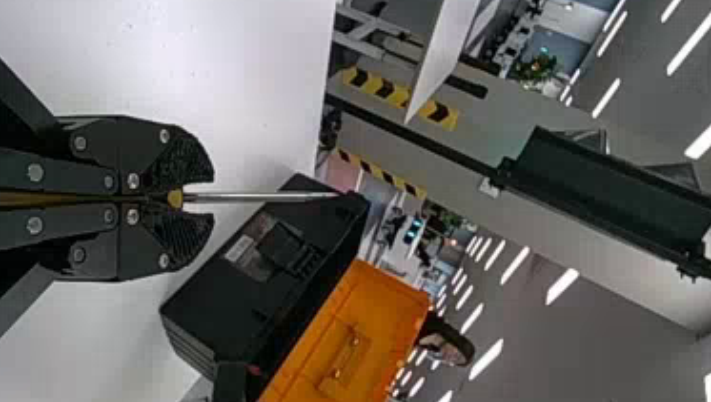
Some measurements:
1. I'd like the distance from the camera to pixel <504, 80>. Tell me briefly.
Judging by eye, pixel <504, 80> is 2.80 m from the camera.
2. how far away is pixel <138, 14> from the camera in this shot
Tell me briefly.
The distance between the lens and pixel <138, 14> is 0.31 m.
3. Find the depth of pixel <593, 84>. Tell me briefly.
The camera sees pixel <593, 84> at a depth of 9.03 m.
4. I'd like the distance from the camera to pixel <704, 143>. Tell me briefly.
The camera sees pixel <704, 143> at a depth of 3.60 m.
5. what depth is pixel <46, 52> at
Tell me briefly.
The camera sees pixel <46, 52> at a depth of 0.26 m.
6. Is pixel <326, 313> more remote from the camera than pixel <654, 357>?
no
